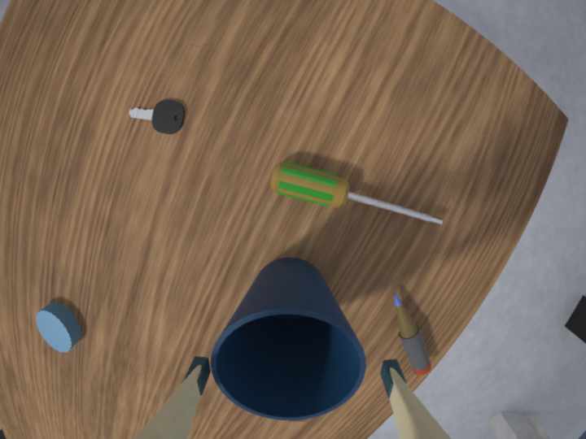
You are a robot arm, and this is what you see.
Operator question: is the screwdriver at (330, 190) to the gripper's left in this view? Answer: no
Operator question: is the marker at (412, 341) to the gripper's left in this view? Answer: no
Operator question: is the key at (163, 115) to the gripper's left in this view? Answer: yes
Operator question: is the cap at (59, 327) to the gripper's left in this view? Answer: yes
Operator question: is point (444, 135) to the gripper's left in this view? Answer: no
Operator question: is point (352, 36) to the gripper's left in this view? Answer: no
